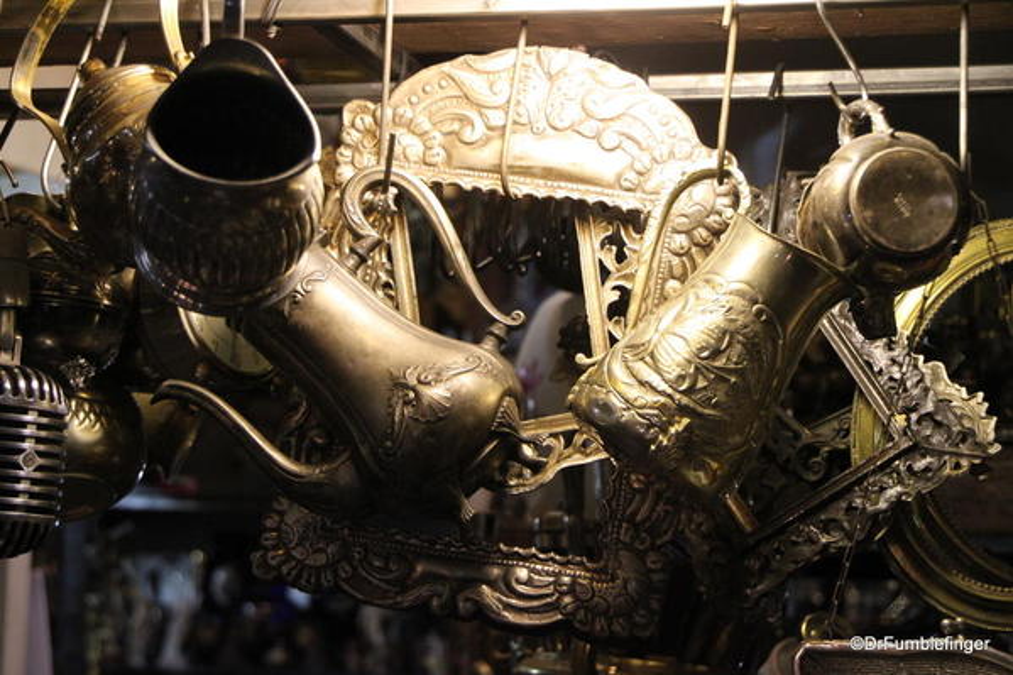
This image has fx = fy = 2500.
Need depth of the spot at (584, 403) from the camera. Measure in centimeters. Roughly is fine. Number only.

151

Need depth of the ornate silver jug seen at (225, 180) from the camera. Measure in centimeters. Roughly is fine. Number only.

147

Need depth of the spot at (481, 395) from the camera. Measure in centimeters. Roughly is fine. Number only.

157

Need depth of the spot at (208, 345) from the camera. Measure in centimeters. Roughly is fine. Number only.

175

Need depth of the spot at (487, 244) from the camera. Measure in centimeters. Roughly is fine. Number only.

179

